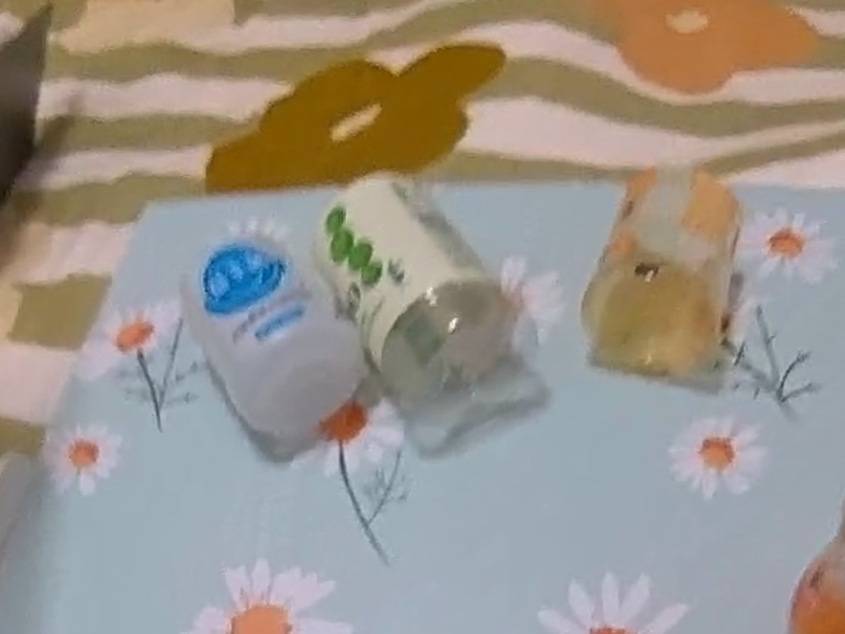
What's the camera's distance to the white bottle at (287, 360)?
A: 55cm
B: 34cm
B
the white bottle at (287, 360), width
A: 3cm
B: 6cm
B
